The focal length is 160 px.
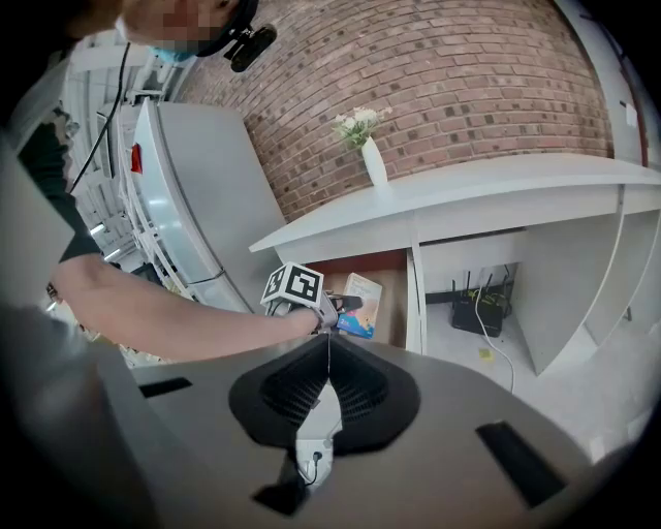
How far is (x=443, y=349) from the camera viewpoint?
0.595 metres

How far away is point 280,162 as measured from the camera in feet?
2.588

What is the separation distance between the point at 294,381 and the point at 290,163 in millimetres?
957

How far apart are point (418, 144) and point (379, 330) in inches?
28.63

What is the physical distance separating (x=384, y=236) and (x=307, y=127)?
0.765 m

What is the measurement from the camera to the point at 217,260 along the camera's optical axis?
1.746 ft

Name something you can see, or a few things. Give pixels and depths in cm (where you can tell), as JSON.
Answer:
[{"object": "router", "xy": [476, 309]}, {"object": "drawer", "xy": [398, 293], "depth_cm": 35.8}, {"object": "box", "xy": [366, 292], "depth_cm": 36.9}]

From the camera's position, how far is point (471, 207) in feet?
0.582

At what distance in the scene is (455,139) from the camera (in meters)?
0.444

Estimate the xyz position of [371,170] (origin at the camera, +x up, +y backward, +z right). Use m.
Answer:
(0.376, -0.577, 0.162)

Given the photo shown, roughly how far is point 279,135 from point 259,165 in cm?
20.0

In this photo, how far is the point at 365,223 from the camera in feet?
0.843

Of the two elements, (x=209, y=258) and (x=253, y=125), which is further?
(x=253, y=125)

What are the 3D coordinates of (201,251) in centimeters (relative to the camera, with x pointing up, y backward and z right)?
(4.4, -48.2, -47.4)

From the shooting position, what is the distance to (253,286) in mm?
668

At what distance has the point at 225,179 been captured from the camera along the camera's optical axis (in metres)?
0.584

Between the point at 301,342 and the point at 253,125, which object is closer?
the point at 301,342

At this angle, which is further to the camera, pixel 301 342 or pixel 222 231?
pixel 222 231
